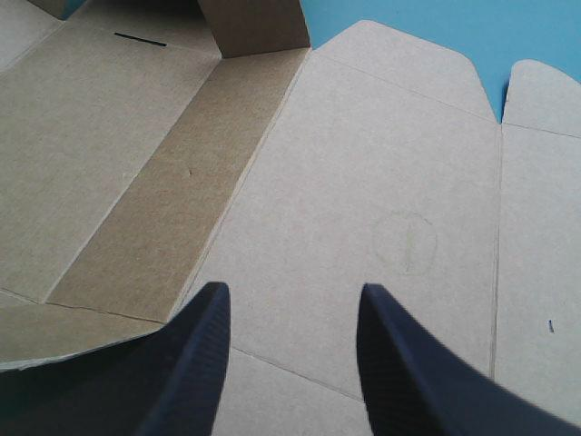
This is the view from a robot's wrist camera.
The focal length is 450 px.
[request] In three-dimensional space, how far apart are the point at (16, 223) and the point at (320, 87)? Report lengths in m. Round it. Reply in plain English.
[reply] distance from the point at (16, 223) to the point at (320, 87) is roughly 0.28m
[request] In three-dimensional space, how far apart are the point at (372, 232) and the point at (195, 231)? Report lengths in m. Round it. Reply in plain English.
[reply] distance from the point at (372, 232) to the point at (195, 231) is roughly 0.13m
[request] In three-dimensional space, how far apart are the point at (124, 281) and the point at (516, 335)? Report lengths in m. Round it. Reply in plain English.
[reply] distance from the point at (124, 281) to the point at (516, 335) is roughly 0.25m
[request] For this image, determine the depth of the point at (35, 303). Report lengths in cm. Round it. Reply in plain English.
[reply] The camera sees the point at (35, 303) at a depth of 28cm.
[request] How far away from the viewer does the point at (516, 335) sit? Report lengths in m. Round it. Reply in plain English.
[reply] The distance between the lens and the point at (516, 335) is 0.28m.
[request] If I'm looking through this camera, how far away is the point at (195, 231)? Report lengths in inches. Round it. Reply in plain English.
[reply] Looking through the camera, the point at (195, 231) is about 12in away.
